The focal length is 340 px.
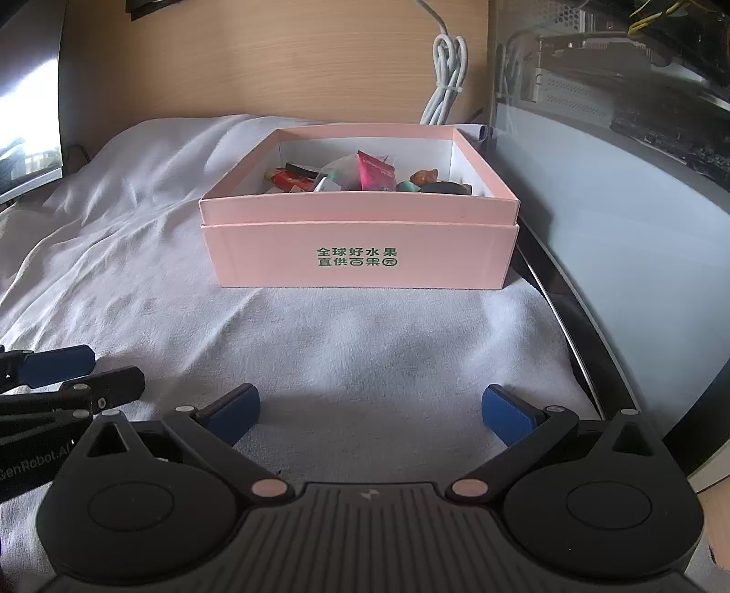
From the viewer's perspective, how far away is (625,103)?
0.11 metres

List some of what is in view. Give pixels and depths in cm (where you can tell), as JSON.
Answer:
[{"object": "pink open box", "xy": [361, 256], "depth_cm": 20.7}, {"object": "wooden panel", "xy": [274, 59], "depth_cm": 34.1}, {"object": "coiled white cable", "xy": [450, 78]}, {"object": "white cloth", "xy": [137, 283], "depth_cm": 23.2}, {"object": "pink packet", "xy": [375, 172], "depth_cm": 26.0}, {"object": "red bar", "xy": [288, 179], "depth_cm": 28.2}]

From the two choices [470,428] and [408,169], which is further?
[408,169]

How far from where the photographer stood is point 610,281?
13.9cm

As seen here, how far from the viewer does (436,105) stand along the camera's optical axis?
0.34 m

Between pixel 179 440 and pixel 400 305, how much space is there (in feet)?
0.52

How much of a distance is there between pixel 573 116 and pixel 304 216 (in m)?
0.18

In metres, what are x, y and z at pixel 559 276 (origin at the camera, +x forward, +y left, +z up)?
(0.185, -0.116, 0.020)

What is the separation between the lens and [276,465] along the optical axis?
5.00 inches

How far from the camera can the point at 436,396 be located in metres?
0.15

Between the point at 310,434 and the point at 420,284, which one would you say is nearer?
the point at 310,434

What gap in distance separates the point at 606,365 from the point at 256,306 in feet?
0.66

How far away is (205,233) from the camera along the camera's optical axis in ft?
0.65

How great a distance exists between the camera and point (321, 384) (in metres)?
0.16

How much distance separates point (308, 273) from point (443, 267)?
0.09 m

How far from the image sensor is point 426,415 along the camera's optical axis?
147 mm

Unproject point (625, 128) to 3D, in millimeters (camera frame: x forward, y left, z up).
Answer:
(110, -122, 86)
